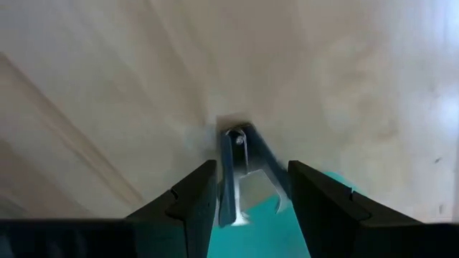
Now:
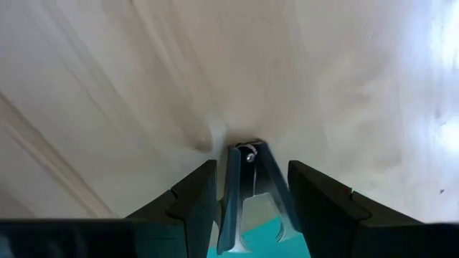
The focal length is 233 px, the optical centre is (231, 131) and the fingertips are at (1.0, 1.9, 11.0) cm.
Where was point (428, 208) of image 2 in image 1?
[424, 178]
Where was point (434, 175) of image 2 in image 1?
[429, 145]
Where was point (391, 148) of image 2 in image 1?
[387, 122]
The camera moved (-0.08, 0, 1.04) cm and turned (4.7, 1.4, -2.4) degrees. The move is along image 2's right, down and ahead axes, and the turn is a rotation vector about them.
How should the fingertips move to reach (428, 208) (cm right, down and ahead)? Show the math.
Same point in image 1: (424, 178)
Lens distortion: small
With the camera's turn undone = (424, 178) rotated by (-4.7, -1.4, 2.4) degrees = (416, 205)
Shift in x = 416 - 428 = -12 px
Pixels from centre = 416 - 231 = 185 px
Depth = (focal length * move right - pixels from centre * move ahead) / shift = (233 * (-0.08) - 185 * 1.04) / (-12) = (-18.64 - 192.4) / (-12) = -211.04 / (-12) = 17.6 cm
Right of the camera: about 15.1 cm
Down from the camera: about 6.0 cm
Offset = (right, down, depth) - fingertips = (15.1, 6.0, 17.6) - (1.0, 1.9, 11.0) = (14.1, 4.1, 6.6) cm
Is that point where the fingertips would close? no
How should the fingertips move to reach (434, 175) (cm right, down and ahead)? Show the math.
Same point in image 1: (429, 145)
Lens distortion: small
With the camera's turn undone = (429, 145) rotated by (-4.7, -1.4, 2.4) degrees = (420, 172)
Shift in x = 420 - 434 = -14 px
Pixels from centre = 420 - 231 = 189 px
Depth = (focal length * move right - pixels from centre * move ahead) / shift = (233 * (-0.08) - 189 * 1.04) / (-14) = (-18.64 - 196.56) / (-14) = -215.2 / (-14) = 15.4 cm
Right of the camera: about 13.6 cm
Down from the camera: about 3.0 cm
Offset = (right, down, depth) - fingertips = (13.6, 3.0, 15.4) - (1.0, 1.9, 11.0) = (12.6, 1.1, 4.4) cm
Is that point where the fingertips would close? no
